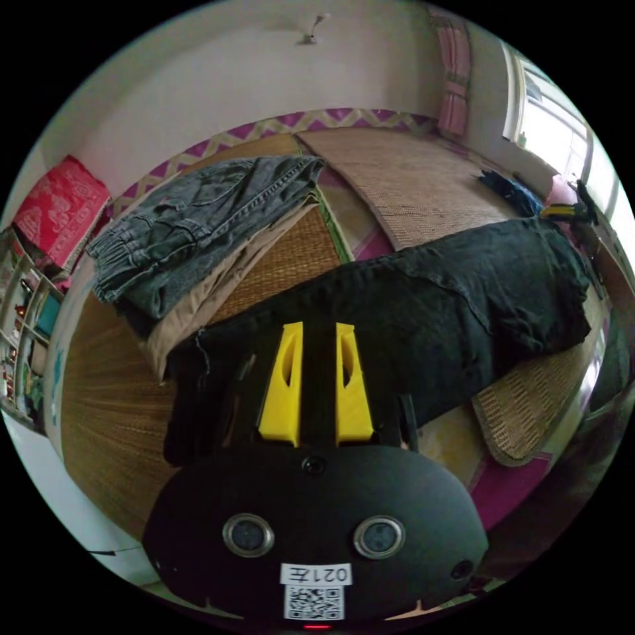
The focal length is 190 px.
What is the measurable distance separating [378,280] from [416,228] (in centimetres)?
20.9

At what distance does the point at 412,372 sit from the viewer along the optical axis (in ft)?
0.695

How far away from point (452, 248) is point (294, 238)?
322 millimetres

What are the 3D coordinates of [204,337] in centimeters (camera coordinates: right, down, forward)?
(-16.6, 1.7, 23.7)

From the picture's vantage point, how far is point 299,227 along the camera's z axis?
1.161 ft

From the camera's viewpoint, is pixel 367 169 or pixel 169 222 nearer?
pixel 169 222

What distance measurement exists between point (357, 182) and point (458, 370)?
1.865ft

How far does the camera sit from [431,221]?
0.368m

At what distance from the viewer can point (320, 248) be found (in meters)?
0.322

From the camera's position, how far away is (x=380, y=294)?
0.262 metres

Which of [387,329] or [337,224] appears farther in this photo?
[337,224]

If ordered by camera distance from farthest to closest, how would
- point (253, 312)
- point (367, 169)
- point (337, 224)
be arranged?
point (367, 169) → point (337, 224) → point (253, 312)

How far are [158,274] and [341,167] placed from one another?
695mm

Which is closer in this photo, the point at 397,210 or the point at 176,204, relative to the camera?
the point at 176,204

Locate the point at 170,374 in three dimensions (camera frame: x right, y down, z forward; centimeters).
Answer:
(-23.0, 7.5, 22.4)

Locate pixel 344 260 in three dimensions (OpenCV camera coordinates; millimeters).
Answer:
(38, -107, 302)

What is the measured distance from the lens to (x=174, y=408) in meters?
0.208

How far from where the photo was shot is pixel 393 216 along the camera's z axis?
1.234ft

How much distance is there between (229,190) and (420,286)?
1.242ft

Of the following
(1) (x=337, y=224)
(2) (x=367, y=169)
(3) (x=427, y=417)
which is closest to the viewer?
(3) (x=427, y=417)

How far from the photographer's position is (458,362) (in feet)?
0.700

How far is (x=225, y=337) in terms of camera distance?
235mm

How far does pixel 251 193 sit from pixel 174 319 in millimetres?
245
